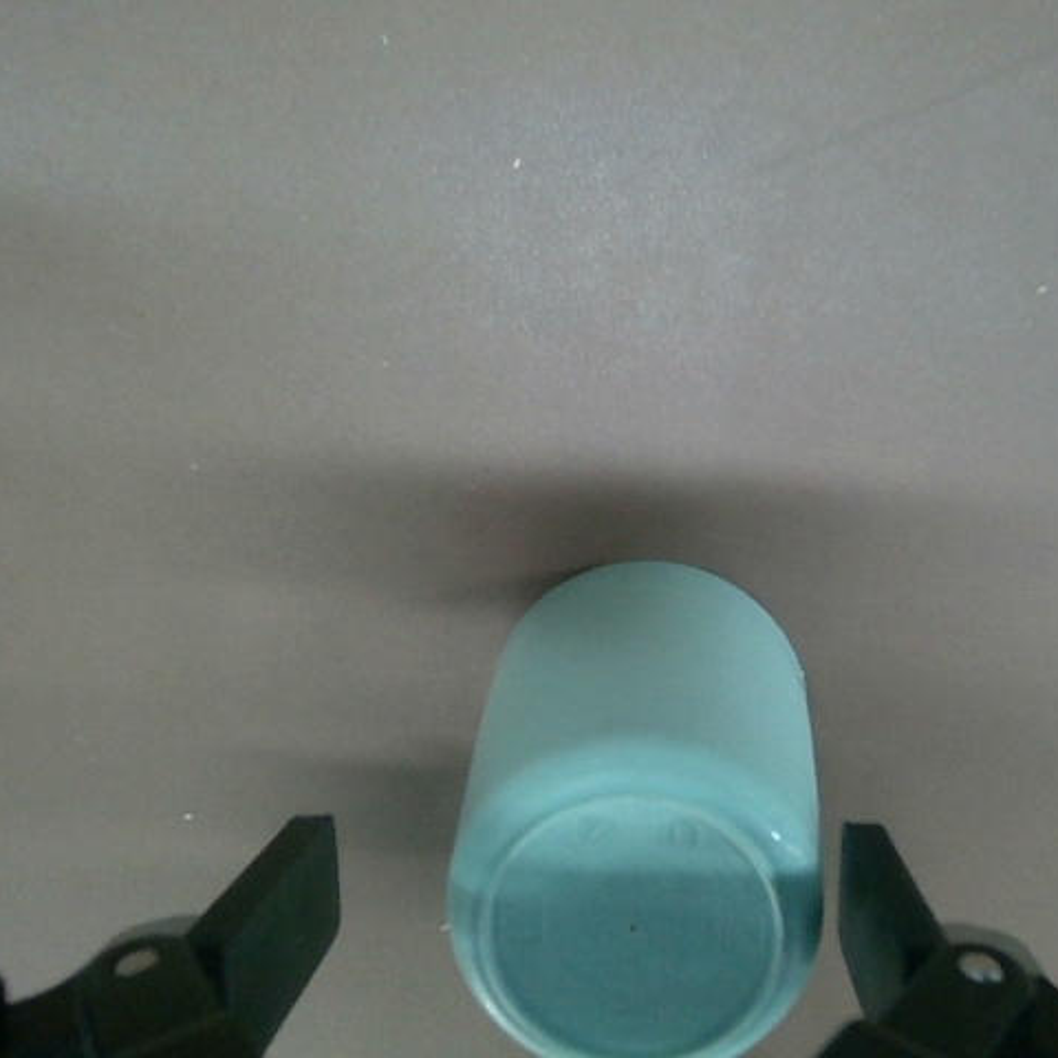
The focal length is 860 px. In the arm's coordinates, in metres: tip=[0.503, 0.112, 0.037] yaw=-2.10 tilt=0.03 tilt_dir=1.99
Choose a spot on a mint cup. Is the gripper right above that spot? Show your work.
Mint cup: pixel (638, 829)
Spot straight below the gripper: (597, 842)
Error right in the image ≈ 0.010 m
Error up in the image ≈ 0.024 m
Image right, in the arm's axes = (cos(yaw), sin(yaw)) = (cos(-2.10), sin(-2.10)) = (-0.505, -0.863)
Image up, in the arm's axes = (-sin(yaw), cos(yaw)) = (0.863, -0.505)
Move = error right * image right + error up * image up = 0.010 * (-0.505, -0.863) + 0.024 * (0.863, -0.505) = (0.016, -0.021) m
Target = tip + move = (0.503, 0.112) + (0.016, -0.021) = (0.519, 0.091) m
Distance to move = sqrt(0.016^2 + (-0.021)^2) = 0.026 m
Lined up (within 0.02 m)? 0.026 >= 0.02, so no
